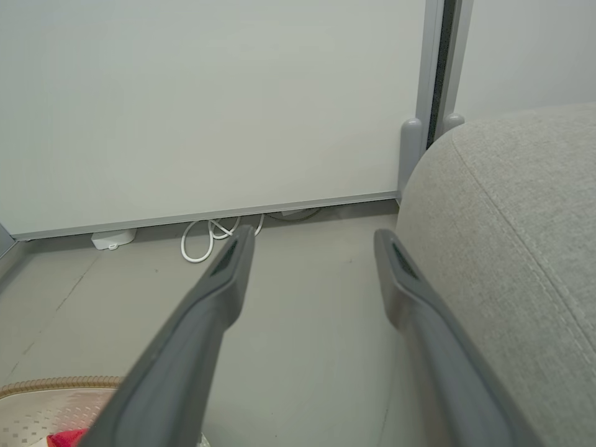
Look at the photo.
Checking: how far is the pale wall panel at pixel 170,105 from point 44,295 (centimeters)?
Answer: 51.1 centimetres.
Point 185,265 nearer to the lens than the pale wall panel at pixel 170,105?
Answer: Nope.
camera to the grey floor at pixel 307,336 distance pls
Answer in centimeters.
Answer: 51.6 centimetres.
Determine the distance from point 40,254 to point 324,281. Answer in centimeters.
Answer: 73.9 centimetres.
Is the camera closer to point 264,335 than to point 293,235?
Answer: Yep.
is point 81,51 further away than 27 centimetres from cam
Answer: Yep.
Looking at this photo, what's the depth of point 40,254 (centimeters)?
Answer: 79.5 centimetres.
